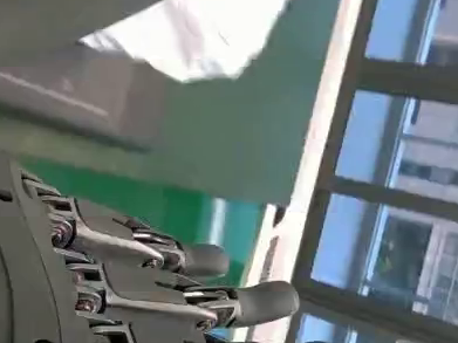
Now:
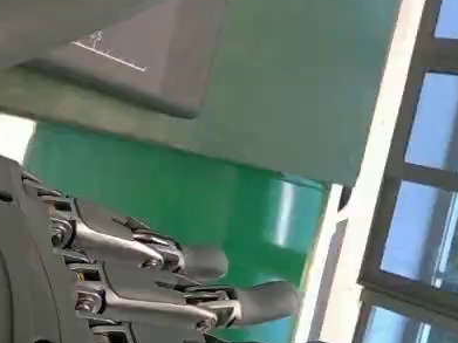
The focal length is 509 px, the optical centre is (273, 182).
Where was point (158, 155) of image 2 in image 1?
[110, 183]
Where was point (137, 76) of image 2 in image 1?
[99, 118]
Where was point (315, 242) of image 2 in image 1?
[251, 258]
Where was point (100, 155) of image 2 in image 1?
[56, 185]
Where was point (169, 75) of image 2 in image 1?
[126, 116]
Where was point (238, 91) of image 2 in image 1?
[186, 124]
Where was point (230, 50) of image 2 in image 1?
[179, 87]
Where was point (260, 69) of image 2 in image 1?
[206, 103]
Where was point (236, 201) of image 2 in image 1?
[180, 223]
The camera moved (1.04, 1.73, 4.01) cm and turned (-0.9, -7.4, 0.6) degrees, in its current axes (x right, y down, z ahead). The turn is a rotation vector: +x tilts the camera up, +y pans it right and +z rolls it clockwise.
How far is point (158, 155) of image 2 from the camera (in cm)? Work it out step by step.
Same point in image 1: (110, 183)
Lens distortion: small
With the camera's turn undone = (110, 183) rotated by (0.9, 7.4, -0.6) degrees = (180, 176)
Disparity in x = 180 - 158 = 22 px
Pixels from centre = 180 - 273 = -93 px
Depth = (focal length · move right - pixels from centre · move ahead) / disparity = (509 · 1.04 - (-93) · 4.01) / 22 = (529.36 - (-372.93)) / 22 = 902.29 / 22 = 41.0 cm
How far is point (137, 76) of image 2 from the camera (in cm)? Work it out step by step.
Same point in image 1: (99, 118)
Lens distortion: small
With the camera's turn undone = (99, 118) rotated by (0.9, 7.4, -0.6) degrees = (169, 114)
Disparity in y = 114 - 76 = 38 px
Pixels from centre = 114 - 182 = -68 px
Depth = (focal length · move down - pixels from centre · move ahead) / disparity = (509 · 1.73 - (-68) · 4.01) / 38 = (880.57 - (-272.68)) / 38 = 1153.25 / 38 = 30.3 cm
